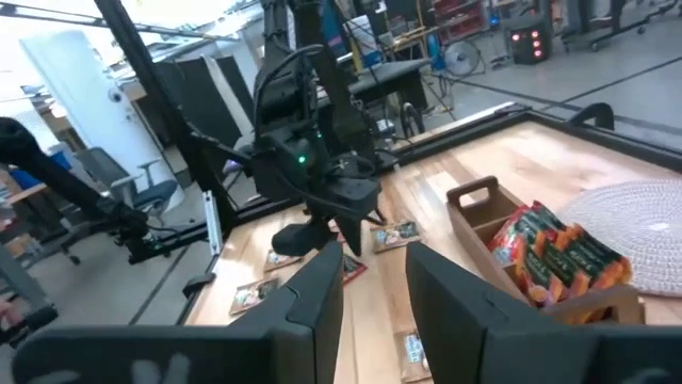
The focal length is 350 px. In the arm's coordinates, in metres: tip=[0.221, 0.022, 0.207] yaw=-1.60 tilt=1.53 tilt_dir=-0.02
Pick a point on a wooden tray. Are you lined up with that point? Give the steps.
Wooden tray: at (476, 229)
Going straight down, the gripper lands: below the picture
Gap right in the picture ≈ 0.097 m
Gap up in the picture ≈ 0.264 m
Picture right, in the arm's axes = (cos(yaw), sin(yaw)) = (cos(-1.60), sin(-1.60)) = (-0.029, -1.000)
Picture up, in the arm's axes = (-sin(yaw), cos(yaw)) = (1.000, -0.029)
Move = gap right × picture right + gap up × picture up = 0.097 × (-0.029, -1.000) + 0.264 × (1.000, -0.029) = (0.261, -0.105) m
Target = tip + move = (0.221, 0.022) + (0.261, -0.105) = (0.482, -0.083) m
Distance to move = √(0.261² + (-0.105)²) = 0.281 m
Lined up (within 0.02 m)? 0.281 ≥ 0.02, so no
